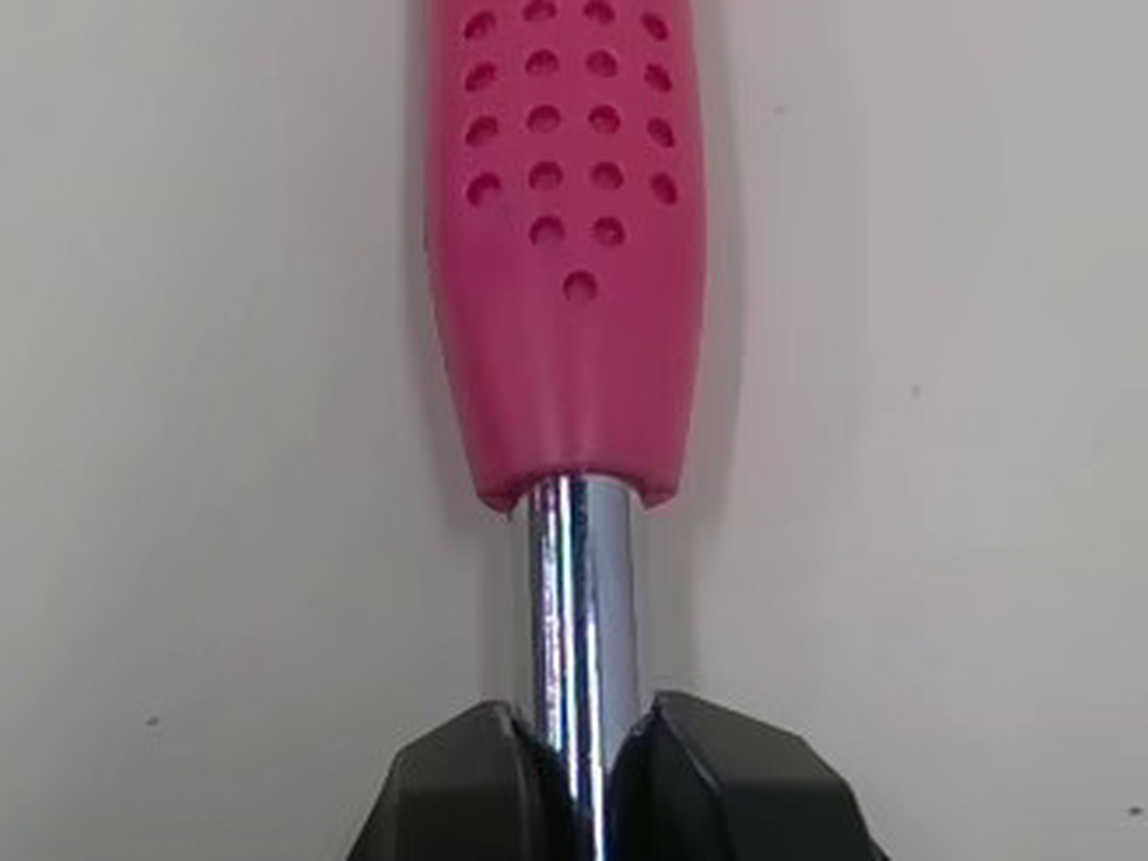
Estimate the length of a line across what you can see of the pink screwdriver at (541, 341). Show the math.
True span ≈ 1.9 cm
Edges: (446, 341), (698, 341)
Span in the image = 698 − 446 = 252 px
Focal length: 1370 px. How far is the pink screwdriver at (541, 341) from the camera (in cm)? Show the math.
Distance = focal length × true span ÷ span in the image = 1370 × 1.9 ÷ 252 = 10.3 cm
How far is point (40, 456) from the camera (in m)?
0.107
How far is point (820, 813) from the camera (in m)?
0.075
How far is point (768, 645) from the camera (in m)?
0.100
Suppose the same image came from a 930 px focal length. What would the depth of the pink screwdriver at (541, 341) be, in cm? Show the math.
Distance = focal length × true span ÷ span in the image = 930 × 1.9 ÷ 252 = 7.0 cm
